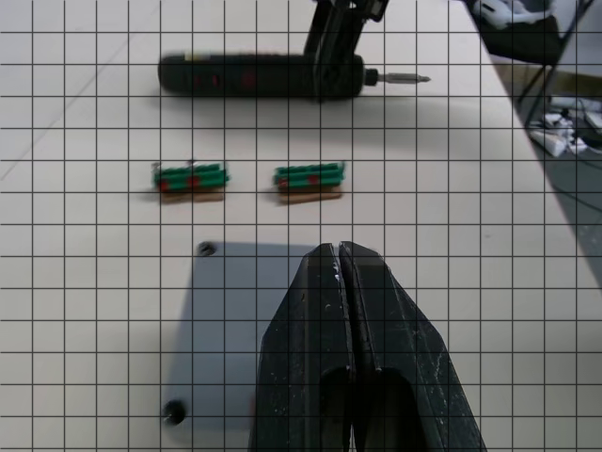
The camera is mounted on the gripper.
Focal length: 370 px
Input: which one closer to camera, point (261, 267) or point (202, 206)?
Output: Point (261, 267), by the look of it.
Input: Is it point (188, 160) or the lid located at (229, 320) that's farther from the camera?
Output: I'd go with point (188, 160).
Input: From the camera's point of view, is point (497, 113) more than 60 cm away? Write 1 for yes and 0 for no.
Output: 0
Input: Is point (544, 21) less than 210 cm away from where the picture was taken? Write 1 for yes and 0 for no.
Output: 1
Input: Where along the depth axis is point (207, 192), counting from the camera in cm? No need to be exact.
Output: The camera is 23 cm from point (207, 192).
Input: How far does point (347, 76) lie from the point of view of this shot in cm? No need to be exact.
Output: Maybe 28 cm.
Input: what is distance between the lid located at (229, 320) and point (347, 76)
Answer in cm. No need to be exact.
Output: It's about 22 cm.
